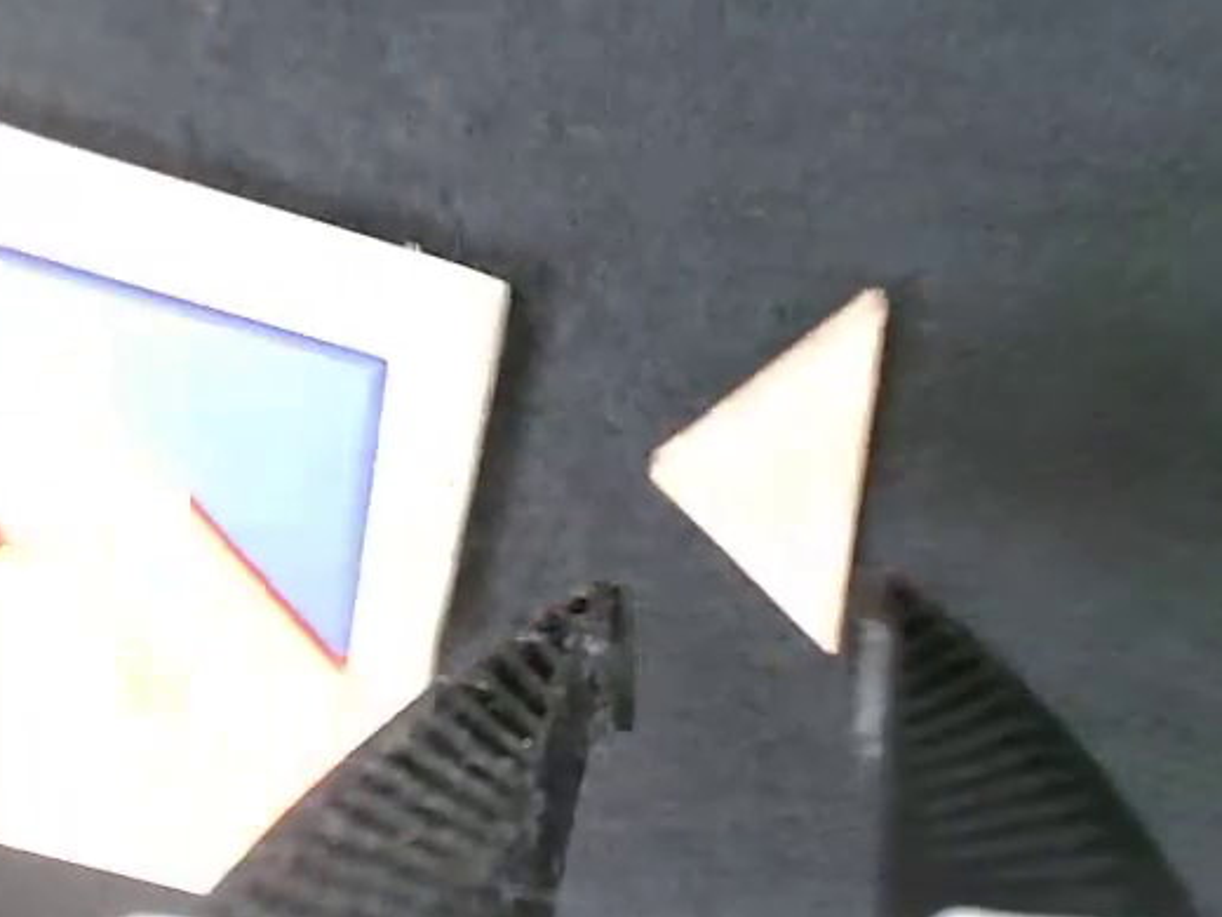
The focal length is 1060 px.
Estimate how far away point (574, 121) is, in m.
0.119
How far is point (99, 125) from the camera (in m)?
0.123
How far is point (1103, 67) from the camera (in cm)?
11.3
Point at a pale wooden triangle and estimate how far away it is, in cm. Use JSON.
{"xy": [767, 473], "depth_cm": 14.1}
